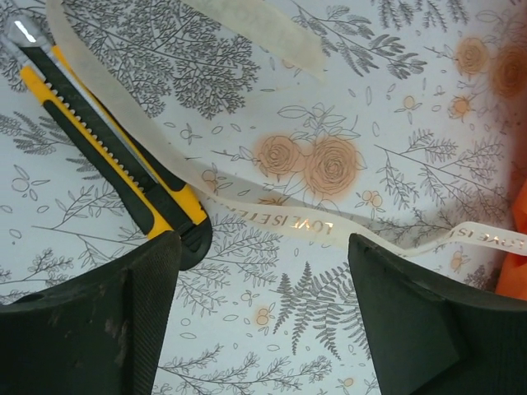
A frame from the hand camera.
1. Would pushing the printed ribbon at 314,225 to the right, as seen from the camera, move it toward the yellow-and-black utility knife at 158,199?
no
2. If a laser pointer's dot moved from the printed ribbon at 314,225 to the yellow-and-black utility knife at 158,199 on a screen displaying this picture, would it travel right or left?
left
